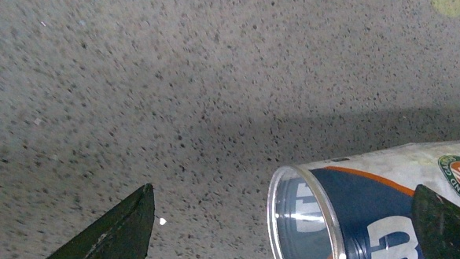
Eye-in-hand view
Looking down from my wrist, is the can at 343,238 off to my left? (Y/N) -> N
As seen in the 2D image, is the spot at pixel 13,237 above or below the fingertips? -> In the 2D image, the spot at pixel 13,237 is below the fingertips.
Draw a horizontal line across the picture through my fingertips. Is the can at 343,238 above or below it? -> In the picture, the can at 343,238 is below the fingertips.
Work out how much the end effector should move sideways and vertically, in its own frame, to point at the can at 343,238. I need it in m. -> Go 0.031 metres right and 0.038 metres down.
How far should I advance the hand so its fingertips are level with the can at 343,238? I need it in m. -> Still 0.017 metres.
